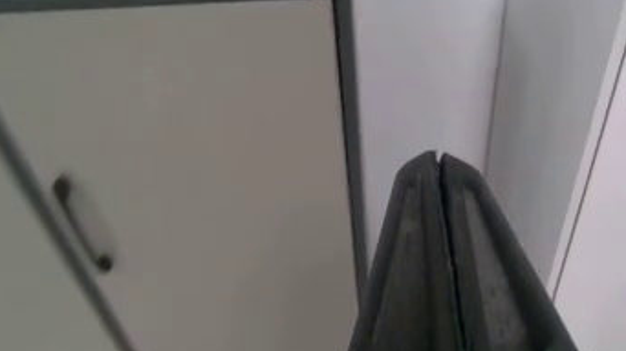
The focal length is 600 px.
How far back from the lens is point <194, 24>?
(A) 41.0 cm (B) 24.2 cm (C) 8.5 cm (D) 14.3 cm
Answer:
(A)
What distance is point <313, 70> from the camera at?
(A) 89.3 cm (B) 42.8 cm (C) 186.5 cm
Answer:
(B)
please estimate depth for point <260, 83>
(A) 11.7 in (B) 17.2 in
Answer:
(B)
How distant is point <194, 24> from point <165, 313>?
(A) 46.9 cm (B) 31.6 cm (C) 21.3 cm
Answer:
(B)
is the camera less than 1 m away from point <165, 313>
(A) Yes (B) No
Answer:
(A)
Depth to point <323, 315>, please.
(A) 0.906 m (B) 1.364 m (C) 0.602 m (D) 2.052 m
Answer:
(C)
